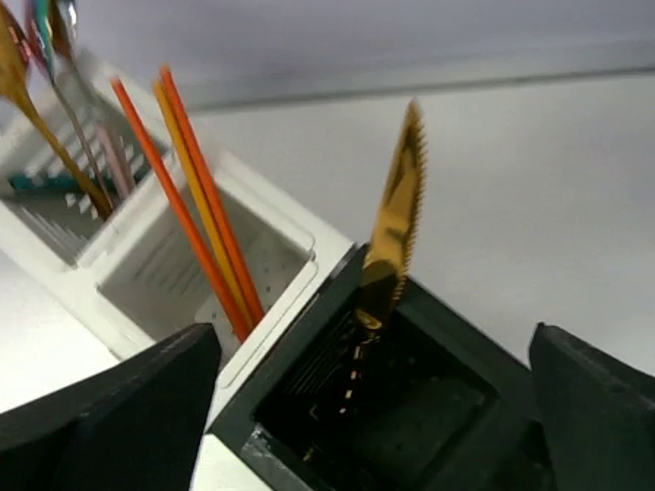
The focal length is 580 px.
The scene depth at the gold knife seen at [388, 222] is 8.6 in.
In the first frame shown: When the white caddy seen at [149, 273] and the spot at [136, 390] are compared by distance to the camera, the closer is the spot at [136, 390].
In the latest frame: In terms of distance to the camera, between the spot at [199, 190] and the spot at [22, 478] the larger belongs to the spot at [199, 190].
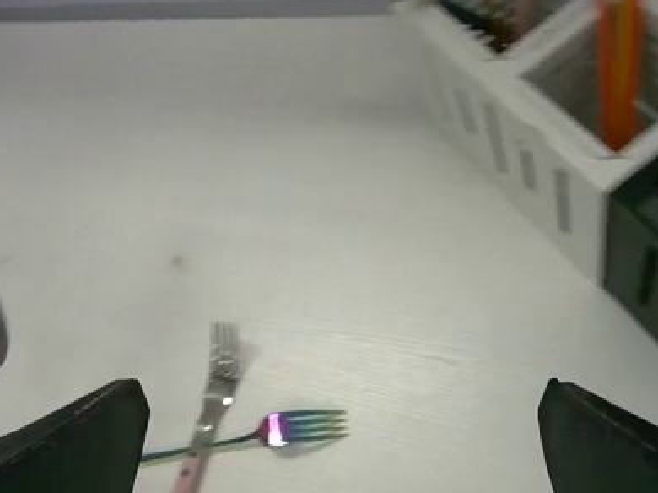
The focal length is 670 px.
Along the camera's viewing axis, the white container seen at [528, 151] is 15.1 in out.
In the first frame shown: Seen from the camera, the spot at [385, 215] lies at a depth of 8.6 in.
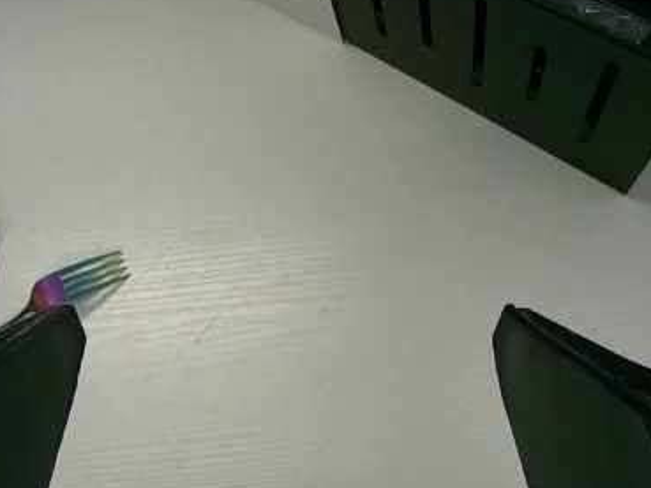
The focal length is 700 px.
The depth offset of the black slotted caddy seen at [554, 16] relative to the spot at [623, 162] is -2.7 in.
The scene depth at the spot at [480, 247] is 15.2 in.
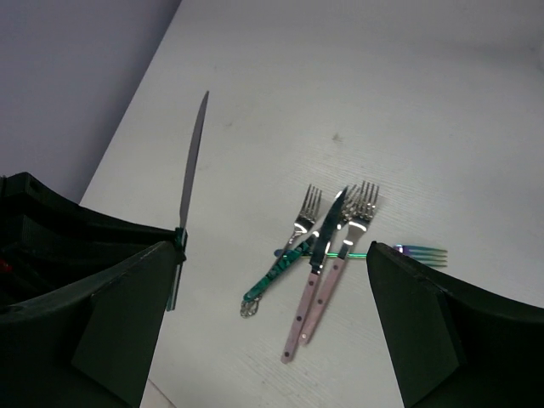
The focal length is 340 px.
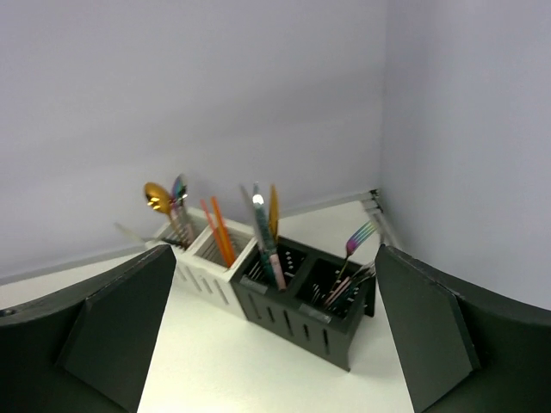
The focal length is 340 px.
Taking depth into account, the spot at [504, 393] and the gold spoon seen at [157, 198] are 23.8 in apart.
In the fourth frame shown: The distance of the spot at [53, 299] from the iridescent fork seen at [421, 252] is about 14.5 in.
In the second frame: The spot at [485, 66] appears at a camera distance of 15.1 in.
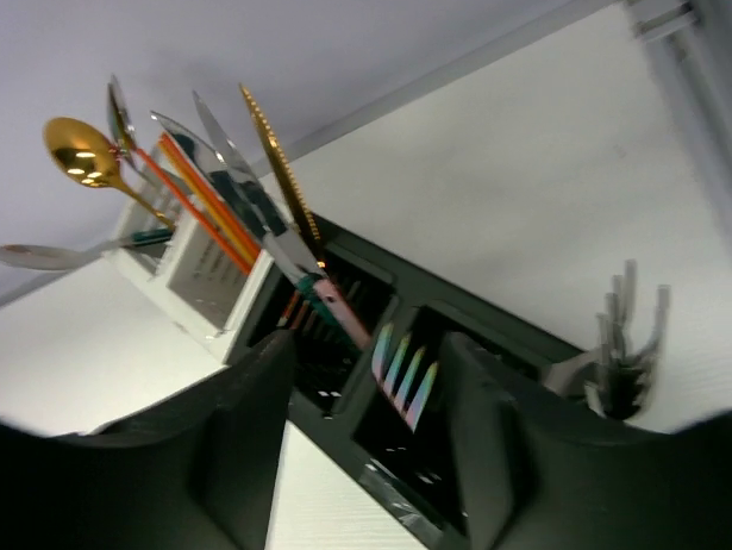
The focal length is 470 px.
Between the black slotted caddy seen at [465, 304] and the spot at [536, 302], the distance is 5.2 in.
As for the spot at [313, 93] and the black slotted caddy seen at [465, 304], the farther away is the spot at [313, 93].
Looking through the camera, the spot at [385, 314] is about 9.4 in away.
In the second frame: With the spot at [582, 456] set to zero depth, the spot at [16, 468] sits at -1.0 in.
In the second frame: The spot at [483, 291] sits 18.1 in from the camera.
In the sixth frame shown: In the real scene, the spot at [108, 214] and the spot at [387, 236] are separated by 16.2 in, point to point.
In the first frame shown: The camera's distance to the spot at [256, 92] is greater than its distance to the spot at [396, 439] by 4.5 in.
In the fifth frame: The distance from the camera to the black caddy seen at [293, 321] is 19.0 in.
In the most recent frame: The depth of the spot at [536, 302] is 12.9 in.
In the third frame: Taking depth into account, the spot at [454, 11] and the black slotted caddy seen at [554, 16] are 2.2 in apart.
